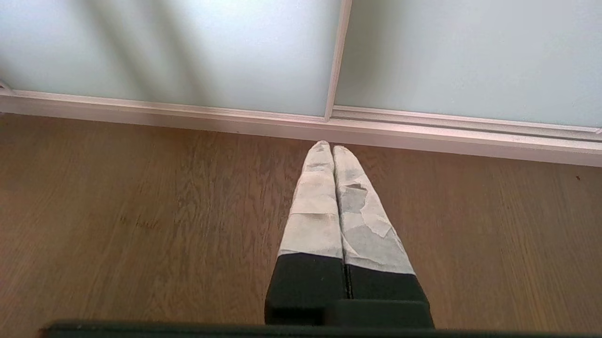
The image puts the spot at pixel (391,47) at a depth of 56 centimeters.
The spot at pixel (471,84) is at a depth of 63 centimeters.
Relative to the camera, the spot at pixel (117,128) sits at a depth of 81 centimeters.
Between the spot at pixel (435,183) and the spot at pixel (222,84), the object deeper in the scene is the spot at pixel (435,183).
Of the spot at pixel (173,100) and the spot at pixel (165,20), the shallower in depth is the spot at pixel (165,20).
In the real scene, the spot at pixel (435,183) and the spot at pixel (222,84) are separated by 57 centimeters, point to point.
